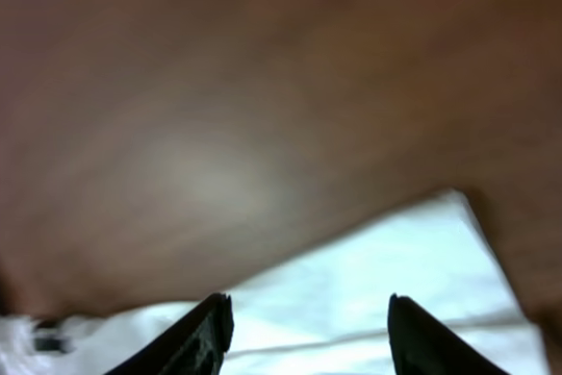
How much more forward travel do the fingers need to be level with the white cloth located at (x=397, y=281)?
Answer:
119mm from the fingertips.
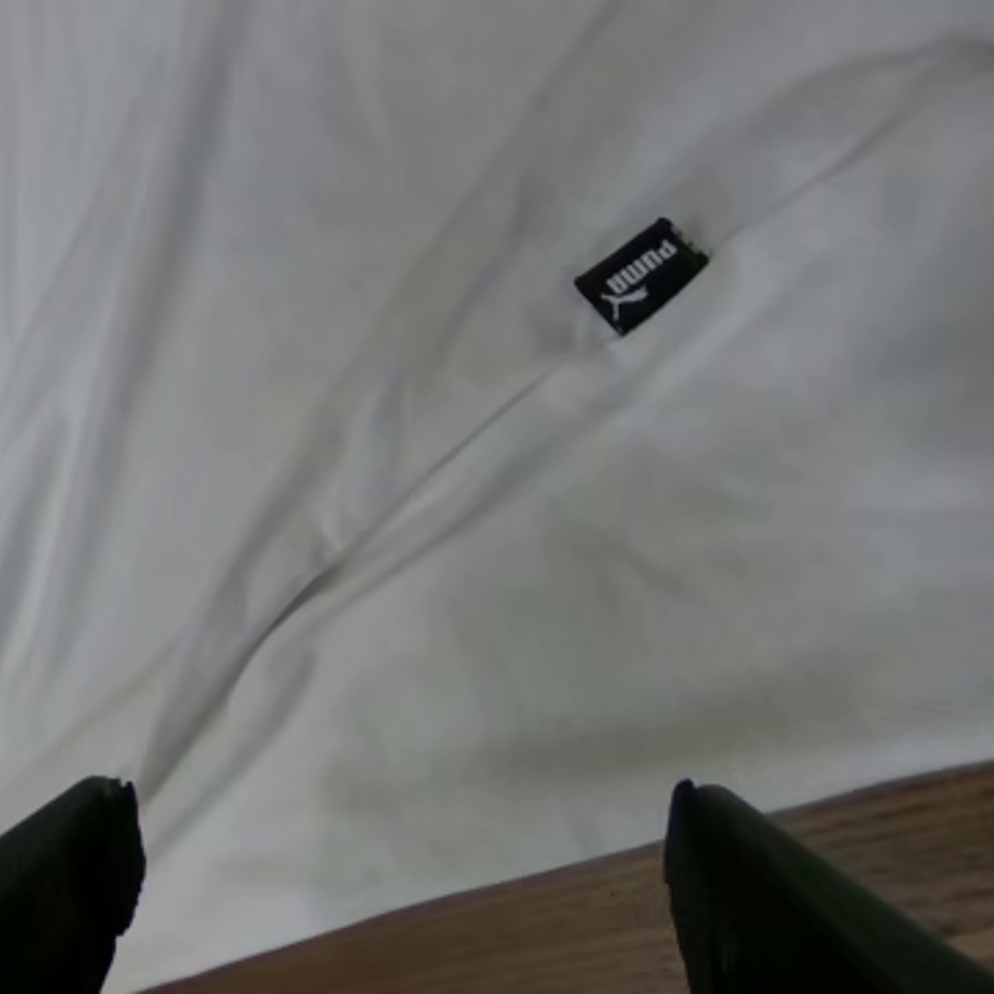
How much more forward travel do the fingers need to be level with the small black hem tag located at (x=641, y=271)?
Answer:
63mm from the fingertips.
